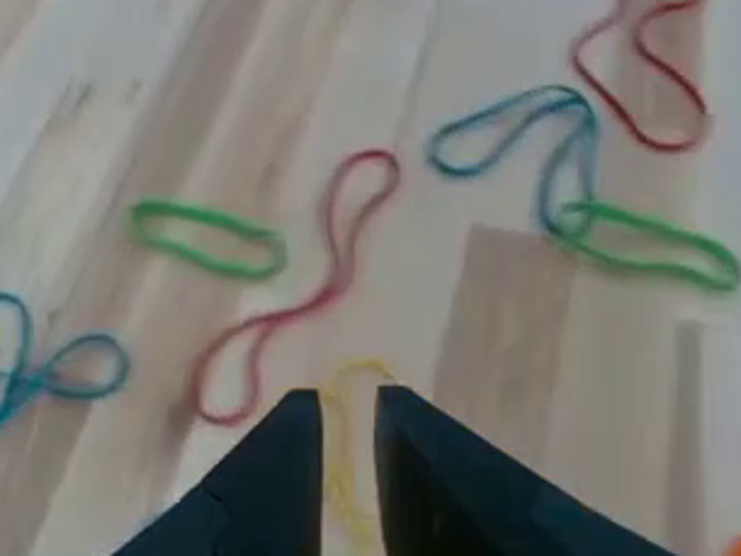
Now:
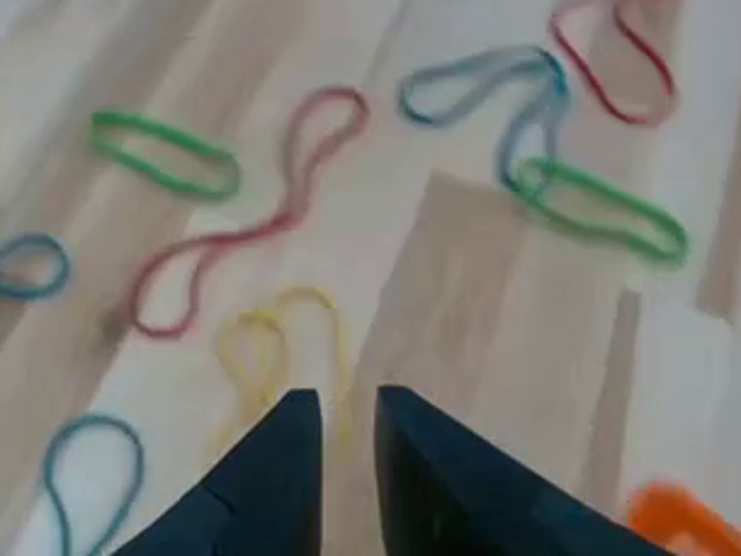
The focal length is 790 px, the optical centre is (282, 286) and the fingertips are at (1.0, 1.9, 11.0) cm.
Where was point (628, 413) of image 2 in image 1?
[702, 456]
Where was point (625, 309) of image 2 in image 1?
[685, 345]
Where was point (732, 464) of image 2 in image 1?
out of view
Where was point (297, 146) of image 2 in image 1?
[336, 215]
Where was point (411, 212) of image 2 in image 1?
[456, 269]
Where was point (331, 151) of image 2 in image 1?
[370, 216]
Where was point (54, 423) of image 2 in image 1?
[133, 520]
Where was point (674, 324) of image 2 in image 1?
[735, 354]
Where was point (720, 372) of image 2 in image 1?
out of view
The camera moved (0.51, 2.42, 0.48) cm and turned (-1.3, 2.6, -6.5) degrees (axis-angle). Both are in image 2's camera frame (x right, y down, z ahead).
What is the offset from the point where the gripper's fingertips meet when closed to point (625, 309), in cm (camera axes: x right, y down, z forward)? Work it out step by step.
In image 1: (685, 345)
Lens distortion: small
With the camera's turn undone = (685, 345) rotated by (1.3, -2.6, 6.5) degrees = (632, 368)
Disparity in y = 368 - 309 = 59 px
Pixels from centre = 368 - 286 = 82 px
Depth = (focal length · move down - pixels from centre · move ahead) / disparity = (790 · 2.42 - 82 · 0.48) / 59 = (1911.8 - 39.36) / 59 = 1872.44 / 59 = 31.7 cm
Right of the camera = (x - centre x) · depth / focal length = (625 - 282) · 31.7 / 790 = 13.8 cm
Down from the camera = (y - centre y) · depth / focal length = (309 - 286) · 31.7 / 790 = 0.9 cm
Offset = (right, down, depth) - fingertips = (13.8, 0.9, 31.7) - (1.0, 1.9, 11.0) = (12.8, -1.0, 20.7) cm
Between the fingers? no
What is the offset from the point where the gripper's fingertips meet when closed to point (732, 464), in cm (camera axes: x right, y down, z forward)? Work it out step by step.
In image 1: out of view, so can't triangulate
Depth by eye ≈ 28.6 cm
Right of the camera ≈ 16.5 cm
Down from the camera ≈ 6.5 cm
Offset = (right, down, depth) - fingertips = (16.5, 6.5, 28.6) - (1.0, 1.9, 11.0) = (15.5, 4.6, 17.6) cm
Between the fingers? no
